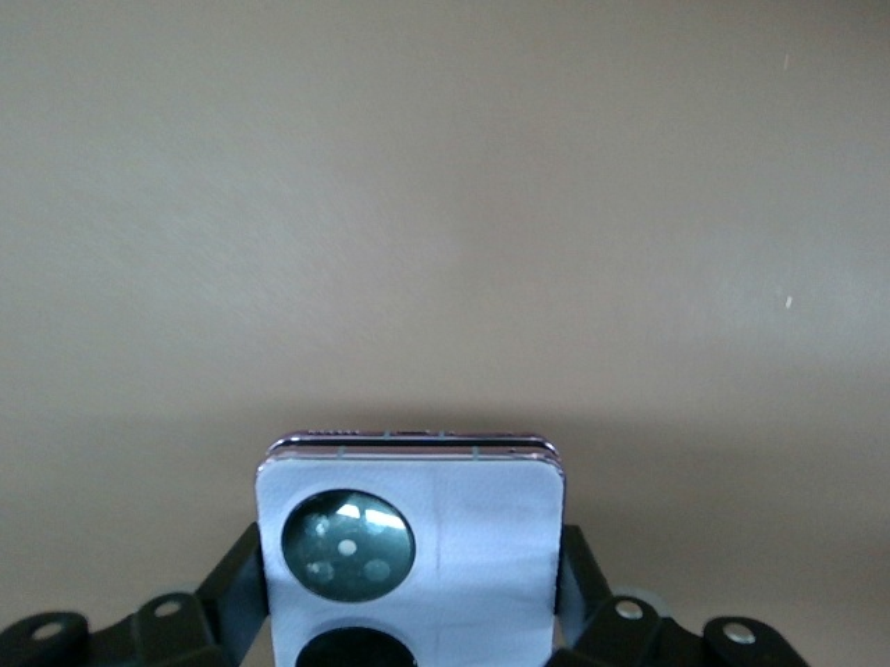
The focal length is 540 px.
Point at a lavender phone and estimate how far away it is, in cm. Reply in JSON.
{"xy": [410, 550], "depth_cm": 13.1}
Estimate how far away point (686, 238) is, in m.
0.283
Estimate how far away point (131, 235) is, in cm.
24.0
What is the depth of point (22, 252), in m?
0.233
